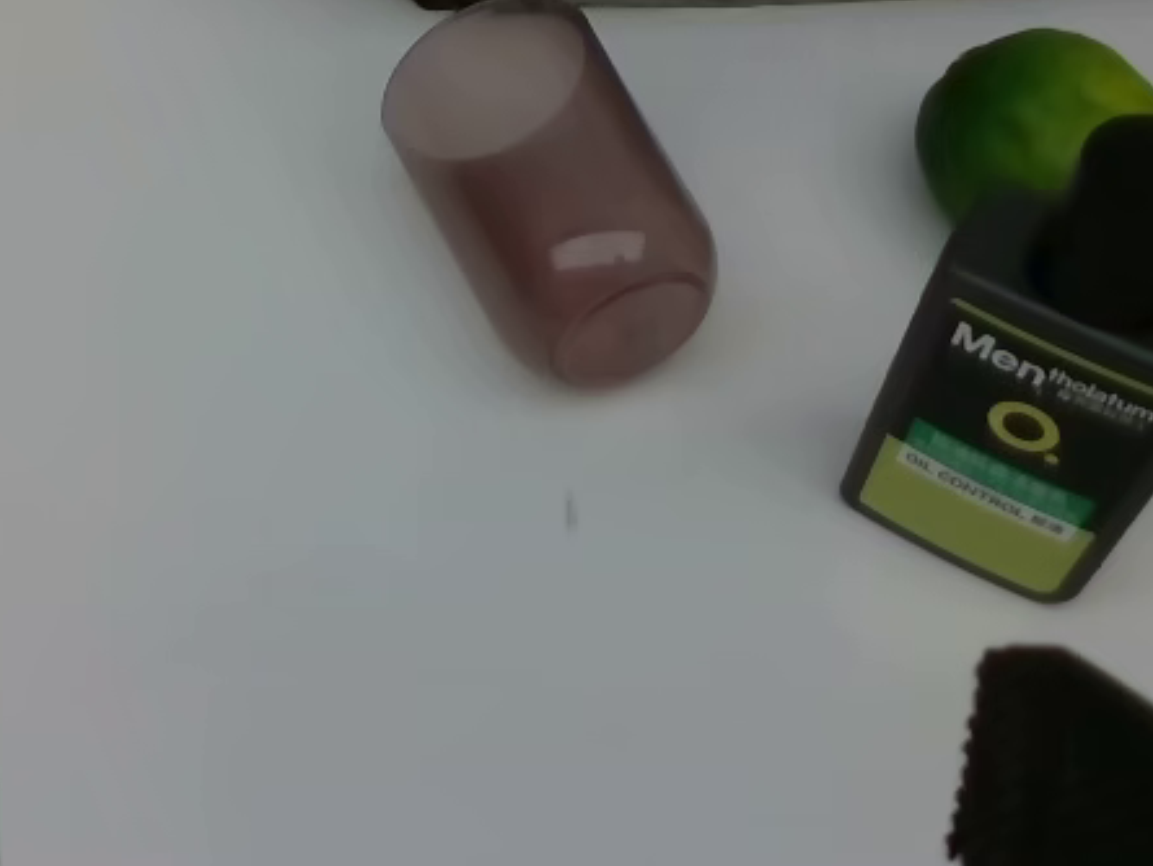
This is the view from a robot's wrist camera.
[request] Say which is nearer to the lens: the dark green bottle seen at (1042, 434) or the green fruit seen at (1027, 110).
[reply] the dark green bottle
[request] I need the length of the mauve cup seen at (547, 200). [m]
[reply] 0.113 m
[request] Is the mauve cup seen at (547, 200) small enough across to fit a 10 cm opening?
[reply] yep
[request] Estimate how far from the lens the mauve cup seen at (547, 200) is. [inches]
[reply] 16.1 in
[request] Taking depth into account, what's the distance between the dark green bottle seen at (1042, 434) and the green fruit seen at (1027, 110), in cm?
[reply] 12.6 cm
